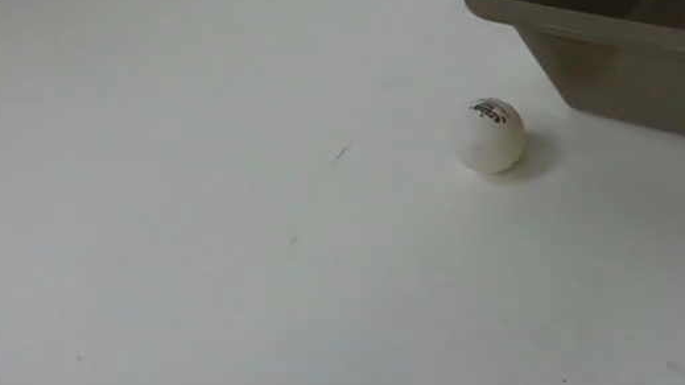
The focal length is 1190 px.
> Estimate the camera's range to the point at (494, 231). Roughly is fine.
62cm
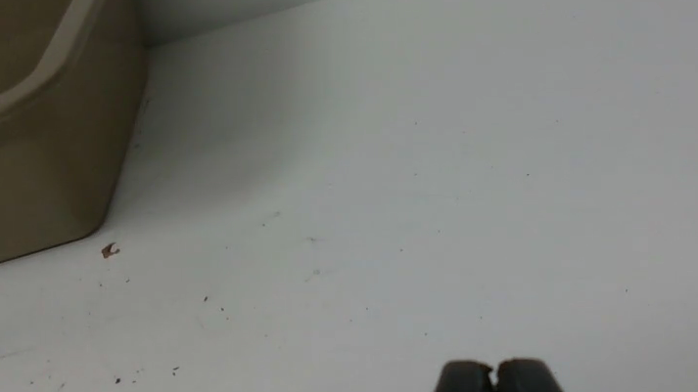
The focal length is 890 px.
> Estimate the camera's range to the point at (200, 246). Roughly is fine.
41cm
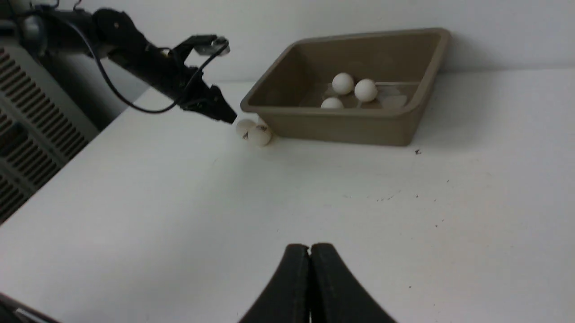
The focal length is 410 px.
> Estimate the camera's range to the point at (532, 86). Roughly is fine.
62cm
